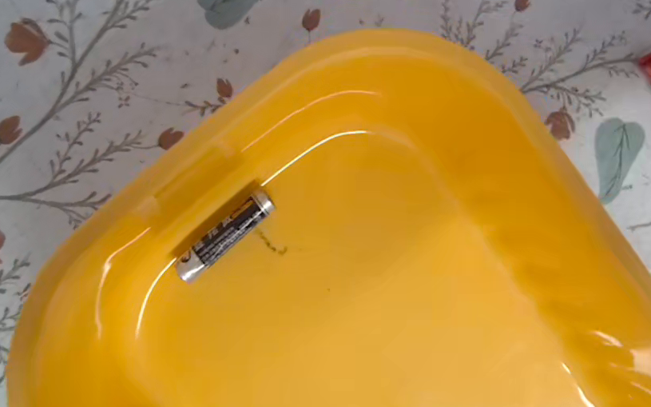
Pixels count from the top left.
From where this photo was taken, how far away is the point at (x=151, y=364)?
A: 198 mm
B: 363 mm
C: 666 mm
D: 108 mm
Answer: A: 198 mm
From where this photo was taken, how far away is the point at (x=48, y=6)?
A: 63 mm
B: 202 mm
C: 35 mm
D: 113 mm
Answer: B: 202 mm
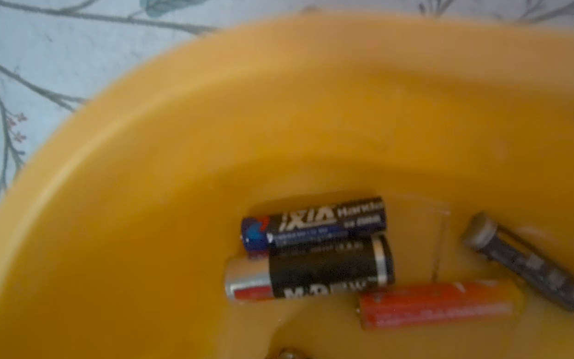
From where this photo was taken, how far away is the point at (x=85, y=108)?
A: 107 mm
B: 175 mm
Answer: A: 107 mm
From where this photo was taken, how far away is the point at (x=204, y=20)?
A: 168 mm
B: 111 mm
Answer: B: 111 mm
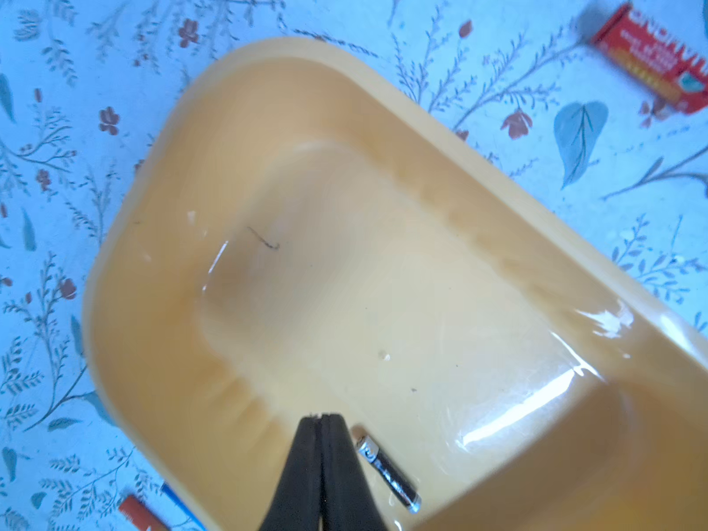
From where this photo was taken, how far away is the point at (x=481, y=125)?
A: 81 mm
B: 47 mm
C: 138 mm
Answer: C: 138 mm
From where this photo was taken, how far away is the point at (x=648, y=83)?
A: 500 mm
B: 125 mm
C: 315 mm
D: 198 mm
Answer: B: 125 mm
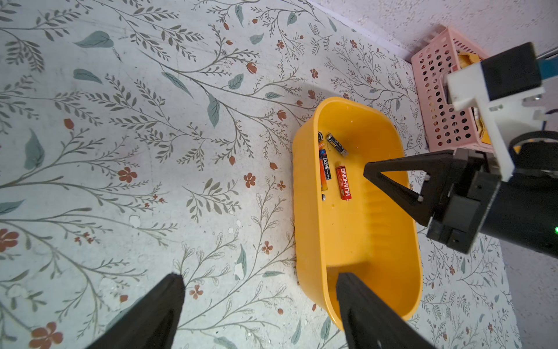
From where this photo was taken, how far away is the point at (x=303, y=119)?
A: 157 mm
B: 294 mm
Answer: B: 294 mm
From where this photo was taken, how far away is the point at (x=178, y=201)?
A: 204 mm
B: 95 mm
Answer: A: 204 mm
